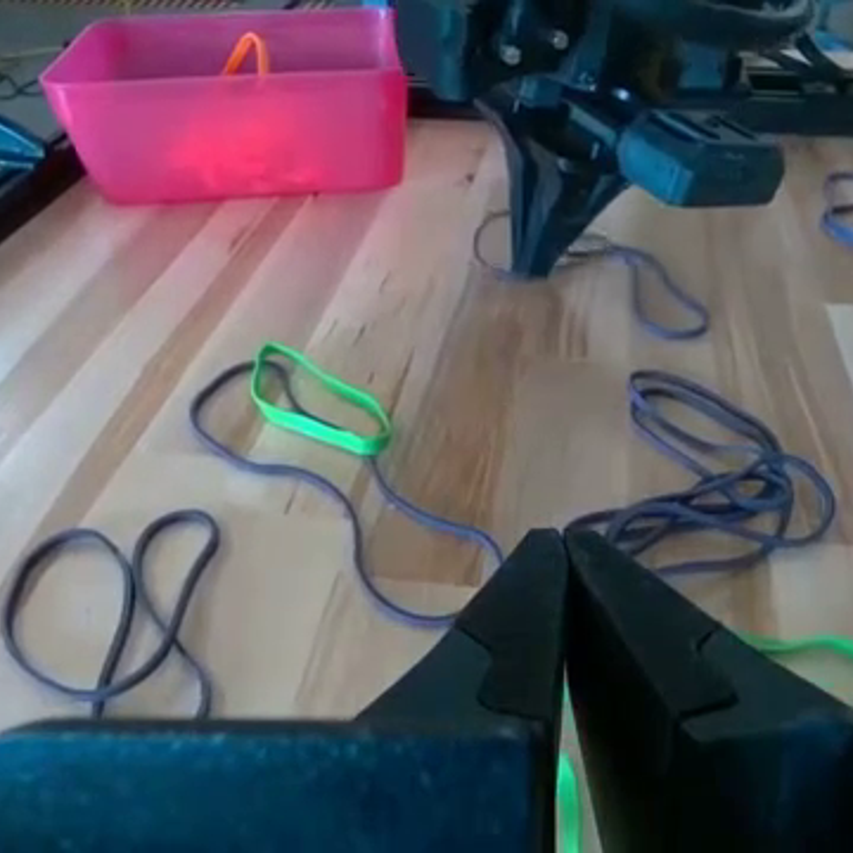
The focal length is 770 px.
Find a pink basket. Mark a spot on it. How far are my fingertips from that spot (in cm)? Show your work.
Where the fingertips would meet: at (569, 567), depth ≈ 11.0 cm
Pink basket: at (190, 133), depth ≈ 39.3 cm
Ahead = object depth − fingertip depth = 39.3 − 11.0 = 28.3 cm
Right of the fingertips ≈ -16.8 cm
Down from the fingertips ≈ -17.3 cm
Distance = √(ahead² + right² + down²) = √(28.3² + (-16.8)² + (-17.3)²) = 37.2 cm
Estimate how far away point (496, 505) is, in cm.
25.5
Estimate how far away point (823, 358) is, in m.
0.31
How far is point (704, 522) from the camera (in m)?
0.24
